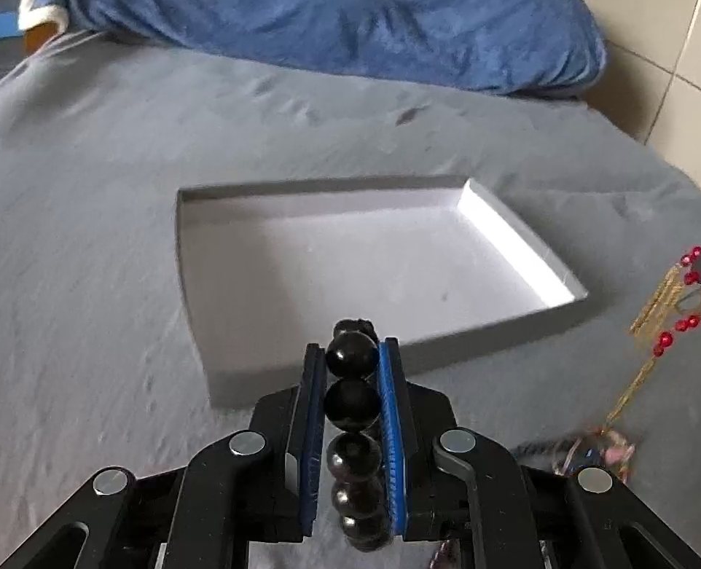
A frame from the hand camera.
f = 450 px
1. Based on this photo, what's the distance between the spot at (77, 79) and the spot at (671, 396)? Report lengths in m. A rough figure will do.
0.84 m.
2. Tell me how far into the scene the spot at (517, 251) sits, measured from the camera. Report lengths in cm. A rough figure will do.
40 cm.
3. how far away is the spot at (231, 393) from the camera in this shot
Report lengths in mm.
234 mm.
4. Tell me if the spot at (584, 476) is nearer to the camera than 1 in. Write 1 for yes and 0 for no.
0
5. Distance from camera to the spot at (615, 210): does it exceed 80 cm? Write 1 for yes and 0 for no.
0
